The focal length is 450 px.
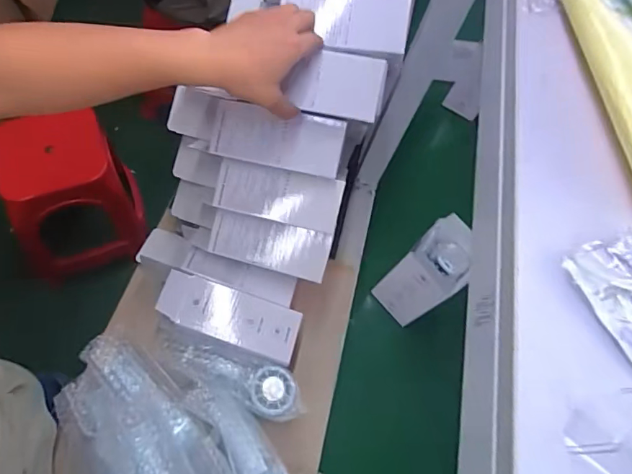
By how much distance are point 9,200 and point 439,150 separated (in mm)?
1082

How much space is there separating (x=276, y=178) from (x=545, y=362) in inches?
15.15

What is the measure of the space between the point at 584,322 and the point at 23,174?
4.121 feet

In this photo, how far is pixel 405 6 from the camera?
544mm

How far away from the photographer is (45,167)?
1.11m

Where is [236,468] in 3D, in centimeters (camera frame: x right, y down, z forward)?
(-9.9, 26.7, 55.3)

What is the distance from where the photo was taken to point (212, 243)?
2.028 ft

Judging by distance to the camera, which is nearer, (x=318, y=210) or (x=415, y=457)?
(x=318, y=210)

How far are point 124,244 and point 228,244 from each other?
911mm

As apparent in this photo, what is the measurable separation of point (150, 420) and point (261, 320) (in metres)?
0.18

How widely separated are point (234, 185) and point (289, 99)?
14.0 cm

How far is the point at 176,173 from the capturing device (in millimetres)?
644

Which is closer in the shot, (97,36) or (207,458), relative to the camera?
(97,36)

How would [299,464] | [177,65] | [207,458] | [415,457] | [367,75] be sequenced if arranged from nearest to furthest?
[177,65] → [367,75] → [207,458] → [299,464] → [415,457]

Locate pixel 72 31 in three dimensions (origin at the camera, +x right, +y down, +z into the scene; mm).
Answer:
(-217, -182, 355)

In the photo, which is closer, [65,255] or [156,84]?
[156,84]

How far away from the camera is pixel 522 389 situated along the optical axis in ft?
0.79

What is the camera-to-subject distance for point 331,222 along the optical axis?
0.59m

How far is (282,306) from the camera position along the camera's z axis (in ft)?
2.09

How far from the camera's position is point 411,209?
42.84 inches

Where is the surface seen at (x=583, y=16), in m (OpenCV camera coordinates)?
(0.184, -0.156, 0.326)

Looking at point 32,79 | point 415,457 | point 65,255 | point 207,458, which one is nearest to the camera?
point 32,79

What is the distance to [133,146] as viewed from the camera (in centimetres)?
177.6
